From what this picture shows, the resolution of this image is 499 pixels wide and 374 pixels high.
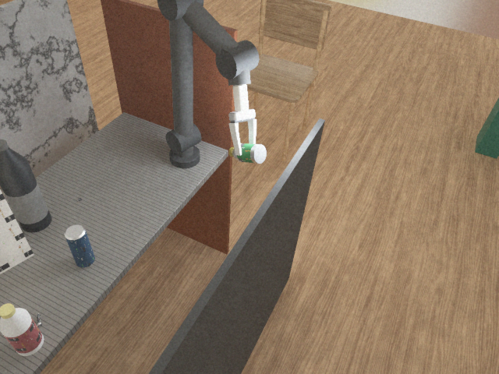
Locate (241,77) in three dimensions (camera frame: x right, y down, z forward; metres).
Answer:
(-0.023, -0.311, 1.151)

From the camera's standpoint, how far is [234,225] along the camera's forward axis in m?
2.17

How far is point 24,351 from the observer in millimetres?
953

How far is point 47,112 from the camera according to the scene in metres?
1.60

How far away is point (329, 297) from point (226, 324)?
0.96 m

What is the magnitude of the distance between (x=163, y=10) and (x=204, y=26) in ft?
0.40

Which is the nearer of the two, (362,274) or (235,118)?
(235,118)

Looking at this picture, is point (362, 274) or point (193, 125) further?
point (362, 274)

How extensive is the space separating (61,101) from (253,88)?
1.06 m

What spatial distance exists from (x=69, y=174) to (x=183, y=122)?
0.45 m

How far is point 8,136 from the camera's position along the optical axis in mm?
1479

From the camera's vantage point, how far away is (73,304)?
1074 millimetres

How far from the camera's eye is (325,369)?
65.09 inches

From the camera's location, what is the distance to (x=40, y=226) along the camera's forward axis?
4.033 feet

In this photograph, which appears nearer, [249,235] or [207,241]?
[249,235]

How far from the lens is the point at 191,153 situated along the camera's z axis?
1476mm

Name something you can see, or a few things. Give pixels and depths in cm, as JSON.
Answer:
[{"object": "bottle", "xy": [23, 190], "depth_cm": 112.1}]

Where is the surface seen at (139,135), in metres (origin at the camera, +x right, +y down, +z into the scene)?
(-0.434, -0.202, 1.605)
